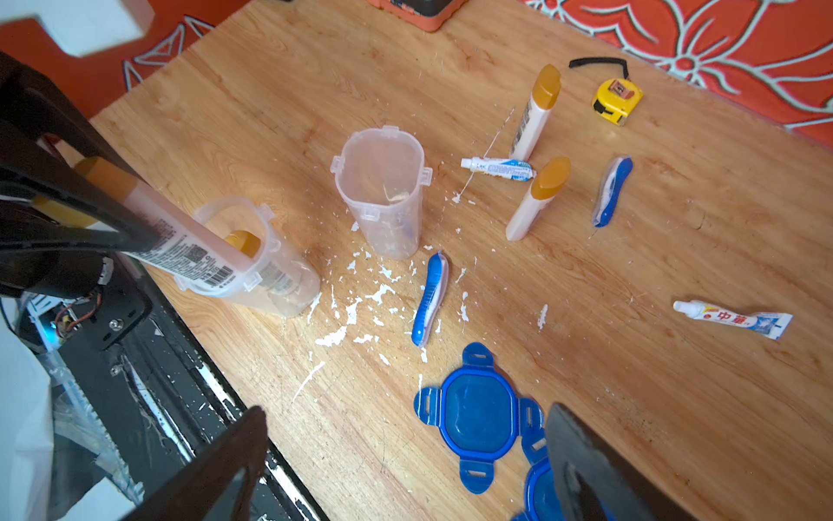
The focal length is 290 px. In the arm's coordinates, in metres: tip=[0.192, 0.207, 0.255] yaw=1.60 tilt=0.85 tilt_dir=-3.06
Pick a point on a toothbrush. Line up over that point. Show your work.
Toothbrush: pixel (430, 298)
Spot straight below the gripper: (422, 393)
Offset right in the image ≈ 0.011 m
Offset up in the image ≈ 0.095 m
Image right, in the arm's axes = (cos(yaw), sin(yaw)) = (cos(1.60), sin(1.60)) = (-0.029, 1.000)
Image up, in the arm's axes = (-sin(yaw), cos(yaw)) = (-1.000, -0.029)
Move = offset right * image right + offset up * image up = 0.011 * (-0.029, 1.000) + 0.095 * (-1.000, -0.029) = (-0.095, 0.008) m
Goal = tip + move = (0.192, 0.207) + (-0.095, 0.008) = (0.097, 0.215) m
Length of the move = sqrt((-0.095)^2 + 0.008^2) = 0.095 m
Lined up before the move (within 0.02 m)? 0.095 >= 0.02, so no
